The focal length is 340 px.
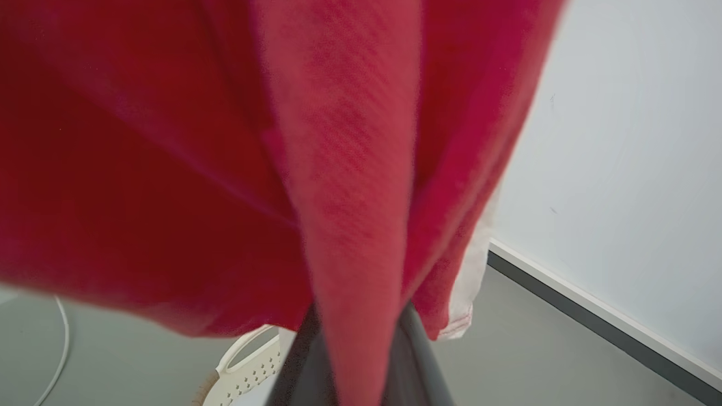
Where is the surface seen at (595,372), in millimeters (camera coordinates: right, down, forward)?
(404, 292, 536)

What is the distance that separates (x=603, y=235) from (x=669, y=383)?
27.3 cm

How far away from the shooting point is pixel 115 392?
0.525 m

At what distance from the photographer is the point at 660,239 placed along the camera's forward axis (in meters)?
0.495

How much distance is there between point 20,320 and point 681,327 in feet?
3.735

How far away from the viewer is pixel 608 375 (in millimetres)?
530

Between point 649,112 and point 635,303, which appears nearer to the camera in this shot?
point 649,112

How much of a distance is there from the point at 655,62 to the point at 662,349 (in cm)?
47.6

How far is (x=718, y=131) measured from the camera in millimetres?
402

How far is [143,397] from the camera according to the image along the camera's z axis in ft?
1.704

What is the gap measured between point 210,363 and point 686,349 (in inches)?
31.85

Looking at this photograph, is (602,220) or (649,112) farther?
(602,220)

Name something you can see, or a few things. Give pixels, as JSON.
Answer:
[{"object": "cream perforated basket", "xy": [228, 383]}]

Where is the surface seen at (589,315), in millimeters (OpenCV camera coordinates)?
(444, 219, 621)

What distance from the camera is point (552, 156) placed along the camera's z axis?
57.8 centimetres

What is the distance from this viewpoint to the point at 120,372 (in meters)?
0.553

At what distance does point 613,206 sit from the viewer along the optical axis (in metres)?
0.533

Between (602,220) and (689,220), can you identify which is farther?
(602,220)
